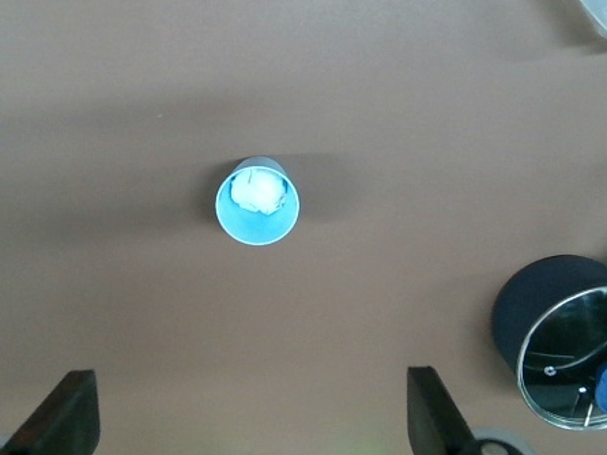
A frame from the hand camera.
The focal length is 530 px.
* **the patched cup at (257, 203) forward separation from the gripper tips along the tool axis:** 37.6 cm
